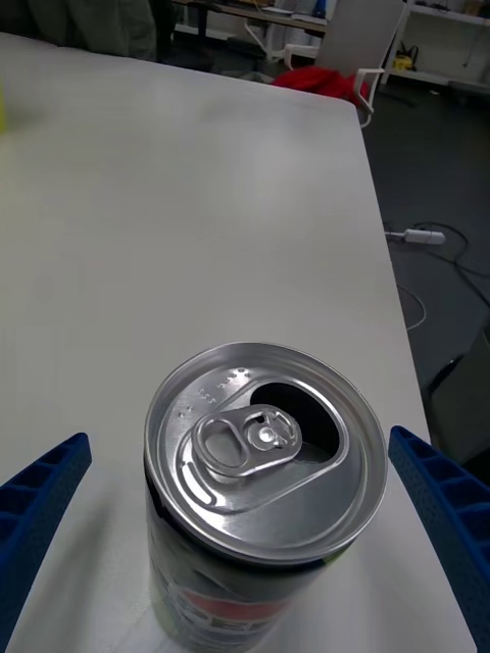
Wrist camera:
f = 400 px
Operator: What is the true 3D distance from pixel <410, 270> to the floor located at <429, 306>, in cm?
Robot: Approx. 27.0 centimeters
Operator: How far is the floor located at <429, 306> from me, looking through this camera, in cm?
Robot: Approx. 171.0 centimeters
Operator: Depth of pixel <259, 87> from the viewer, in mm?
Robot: Approx. 767 millimeters
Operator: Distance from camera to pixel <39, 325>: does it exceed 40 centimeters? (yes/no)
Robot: No
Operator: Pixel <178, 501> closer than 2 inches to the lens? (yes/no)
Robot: No
